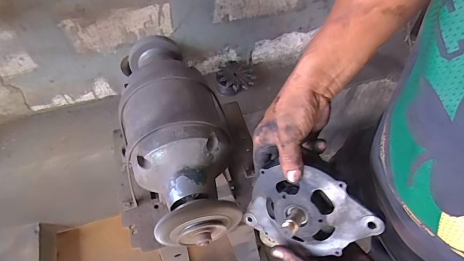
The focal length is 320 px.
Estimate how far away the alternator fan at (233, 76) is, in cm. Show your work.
Endpoints: (215, 78), (256, 78)
True size ~ 14.0 cm
Size in the image = 256 - 215 = 41 px
Distance = focal length * true size / size in the image = 320 * 14.0 / 41 = 109.3 cm
